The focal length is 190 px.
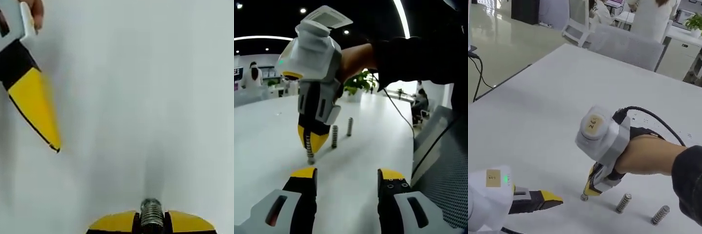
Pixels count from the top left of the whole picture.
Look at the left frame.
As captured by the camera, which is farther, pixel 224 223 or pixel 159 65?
pixel 159 65

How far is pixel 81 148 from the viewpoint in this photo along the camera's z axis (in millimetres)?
166

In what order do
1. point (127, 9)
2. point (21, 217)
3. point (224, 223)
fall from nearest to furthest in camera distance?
point (224, 223)
point (21, 217)
point (127, 9)

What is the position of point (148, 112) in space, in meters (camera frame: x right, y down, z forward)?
(0.028, -0.004, 0.168)

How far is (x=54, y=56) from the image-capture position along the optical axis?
0.201m

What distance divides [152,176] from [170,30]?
15.3 centimetres

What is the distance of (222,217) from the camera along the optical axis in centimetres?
13.2

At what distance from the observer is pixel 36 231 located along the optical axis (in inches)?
5.88

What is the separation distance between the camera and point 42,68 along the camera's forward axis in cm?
19.8

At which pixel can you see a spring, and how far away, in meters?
(152, 223), 0.096 meters

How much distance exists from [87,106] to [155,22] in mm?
121

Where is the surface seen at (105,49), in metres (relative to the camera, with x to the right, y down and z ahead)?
(-0.014, -0.070, 0.193)

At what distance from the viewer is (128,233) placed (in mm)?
77

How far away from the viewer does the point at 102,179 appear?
0.156 metres

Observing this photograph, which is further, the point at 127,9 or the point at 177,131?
the point at 127,9

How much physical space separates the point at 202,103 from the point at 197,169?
61 mm

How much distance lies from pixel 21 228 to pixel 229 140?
0.219 metres

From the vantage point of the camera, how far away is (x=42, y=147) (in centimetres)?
17.2
